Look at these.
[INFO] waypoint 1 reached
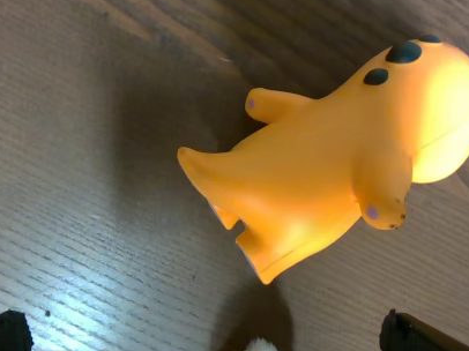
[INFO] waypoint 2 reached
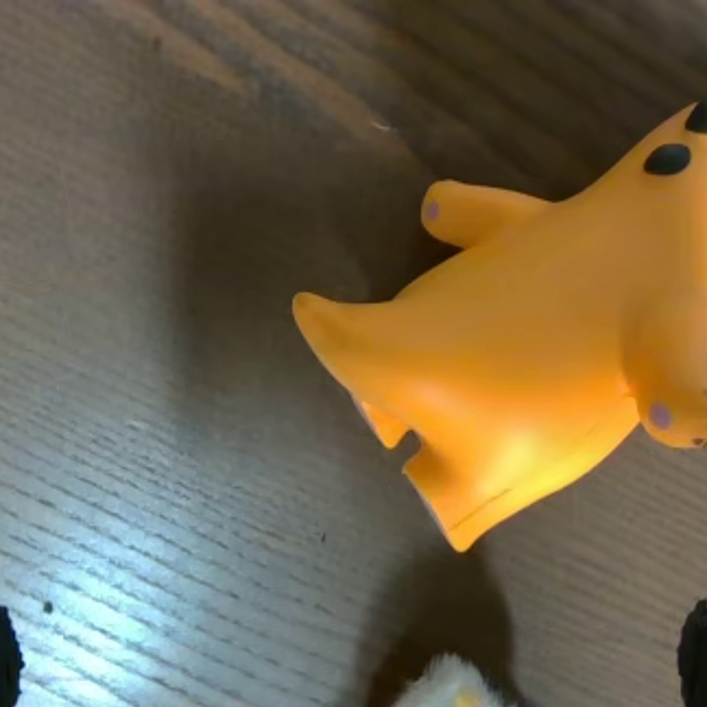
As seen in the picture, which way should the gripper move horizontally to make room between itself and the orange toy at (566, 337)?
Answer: Left
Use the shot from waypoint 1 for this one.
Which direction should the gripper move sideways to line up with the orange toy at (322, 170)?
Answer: Right
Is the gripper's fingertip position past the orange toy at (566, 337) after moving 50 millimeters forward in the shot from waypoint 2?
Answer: No
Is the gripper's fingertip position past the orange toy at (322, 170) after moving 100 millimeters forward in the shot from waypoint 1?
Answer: Yes
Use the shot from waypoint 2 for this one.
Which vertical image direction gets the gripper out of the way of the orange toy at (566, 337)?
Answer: Down
